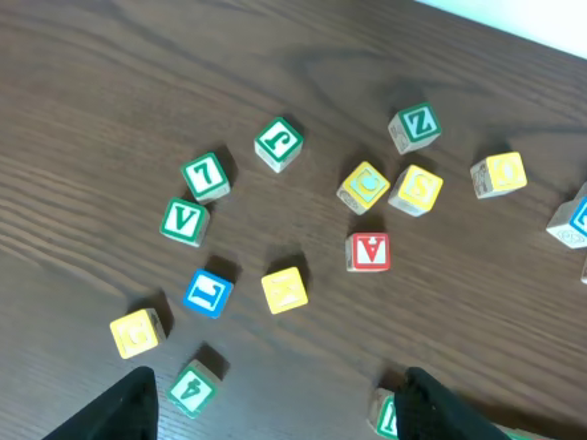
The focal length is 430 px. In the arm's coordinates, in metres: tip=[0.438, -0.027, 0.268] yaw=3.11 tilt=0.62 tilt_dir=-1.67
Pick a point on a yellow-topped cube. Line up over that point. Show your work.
Yellow-topped cube: pixel (284, 287)
Spot straight below the gripper: (256, 330)
Error right in the picture: about 0.021 m
Error up in the picture: about 0.035 m
Picture right, in the arm's axes = (cos(yaw), sin(yaw)) = (cos(3.11), sin(3.11)) = (-1.000, 0.032)
Picture up, in the arm's axes = (-sin(yaw), cos(yaw)) = (-0.032, -1.000)
Move = error right * picture right + error up * picture up = 0.021 * (-1.000, 0.032) + 0.035 * (-0.032, -1.000) = (-0.022, -0.034) m
Target = tip + move = (0.438, -0.027) + (-0.022, -0.034) = (0.416, -0.061) m
Length of the move = sqrt((-0.022)^2 + (-0.034)^2) = 0.040 m
Lined up already (within 0.02 m)? 0.040 >= 0.02, so no
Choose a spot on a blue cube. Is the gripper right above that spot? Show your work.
Blue cube: pixel (207, 294)
Spot straight below the gripper: (256, 330)
Error right in the picture: about -0.039 m
Error up in the picture: about 0.029 m
Picture right, in the arm's axes = (cos(yaw), sin(yaw)) = (cos(3.11), sin(3.11)) = (-1.000, 0.032)
Picture up, in the arm's axes = (-sin(yaw), cos(yaw)) = (-0.032, -1.000)
Move = error right * picture right + error up * picture up = -0.039 * (-1.000, 0.032) + 0.029 * (-0.032, -1.000) = (0.038, -0.030) m
Target = tip + move = (0.438, -0.027) + (0.038, -0.030) = (0.476, -0.057) m
Length of the move = sqrt(0.038^2 + (-0.030)^2) = 0.048 m
Lined up (within 0.02 m)? 0.048 >= 0.02, so no
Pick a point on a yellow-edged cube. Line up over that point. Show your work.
Yellow-edged cube: pixel (500, 178)
Spot straight below the gripper: (256, 330)
Error right in the picture: about 0.198 m
Error up in the picture: about 0.126 m
Picture right, in the arm's axes = (cos(yaw), sin(yaw)) = (cos(3.11), sin(3.11)) = (-1.000, 0.032)
Picture up, in the arm's axes = (-sin(yaw), cos(yaw)) = (-0.032, -1.000)
Move = error right * picture right + error up * picture up = 0.198 * (-1.000, 0.032) + 0.126 * (-0.032, -1.000) = (-0.202, -0.120) m
Target = tip + move = (0.438, -0.027) + (-0.202, -0.120) = (0.236, -0.147) m
Length of the move = sqrt((-0.202)^2 + (-0.120)^2) = 0.235 m
Lined up already (within 0.02 m)? 0.235 >= 0.02, so no
